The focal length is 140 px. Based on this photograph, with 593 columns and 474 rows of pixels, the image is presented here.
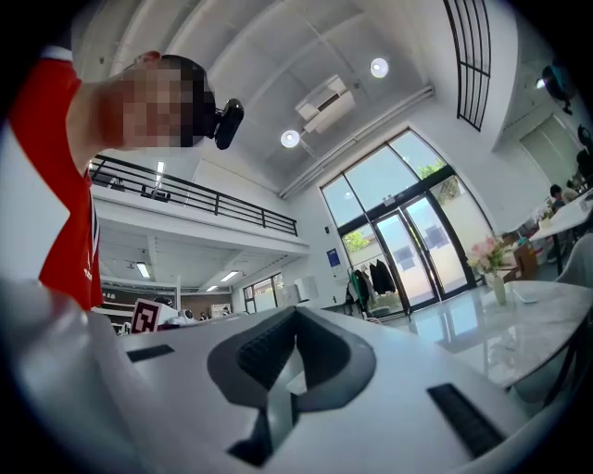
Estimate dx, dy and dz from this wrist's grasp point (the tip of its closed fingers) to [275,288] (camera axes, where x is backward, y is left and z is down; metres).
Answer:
(-4.988, 0.878, 1.921)

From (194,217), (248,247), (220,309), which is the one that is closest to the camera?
(194,217)

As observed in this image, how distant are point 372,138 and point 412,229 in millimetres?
2867

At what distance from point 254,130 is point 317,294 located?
207.02 inches

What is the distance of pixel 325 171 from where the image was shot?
4.26 metres

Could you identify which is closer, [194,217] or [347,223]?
[194,217]

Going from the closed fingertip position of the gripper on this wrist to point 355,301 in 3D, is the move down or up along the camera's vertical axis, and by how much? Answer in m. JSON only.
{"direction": "down", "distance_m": 1.362}

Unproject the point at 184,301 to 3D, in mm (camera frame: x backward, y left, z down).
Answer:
(-4888, 5109, 2900)

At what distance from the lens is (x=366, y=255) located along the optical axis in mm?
3373

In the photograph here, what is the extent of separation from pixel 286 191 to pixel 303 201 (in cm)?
69.5

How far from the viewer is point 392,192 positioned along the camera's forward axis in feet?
10.51

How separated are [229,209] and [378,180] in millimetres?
4063

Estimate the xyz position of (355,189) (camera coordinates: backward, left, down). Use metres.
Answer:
(-3.919, -1.704, -1.436)

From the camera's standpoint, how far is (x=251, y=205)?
12.109ft

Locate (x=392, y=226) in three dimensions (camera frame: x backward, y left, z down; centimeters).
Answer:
(-309.3, -233.1, -26.1)

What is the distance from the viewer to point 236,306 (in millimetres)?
6215

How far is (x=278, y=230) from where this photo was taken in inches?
162.76

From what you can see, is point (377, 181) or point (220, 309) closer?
point (377, 181)

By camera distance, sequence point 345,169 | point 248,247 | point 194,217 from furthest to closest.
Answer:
1. point 345,169
2. point 248,247
3. point 194,217

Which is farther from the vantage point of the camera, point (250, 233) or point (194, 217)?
point (250, 233)

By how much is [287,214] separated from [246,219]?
1.68 metres

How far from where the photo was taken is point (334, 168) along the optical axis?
160.65 inches

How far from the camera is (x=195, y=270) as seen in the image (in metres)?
3.88

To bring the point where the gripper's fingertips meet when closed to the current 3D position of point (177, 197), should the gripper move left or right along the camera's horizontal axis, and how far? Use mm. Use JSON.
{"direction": "left", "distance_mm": 2798}

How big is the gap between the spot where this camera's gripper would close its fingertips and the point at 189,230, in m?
2.76

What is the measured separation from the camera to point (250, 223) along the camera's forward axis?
349.6 cm

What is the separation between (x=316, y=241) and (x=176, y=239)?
3.40 m
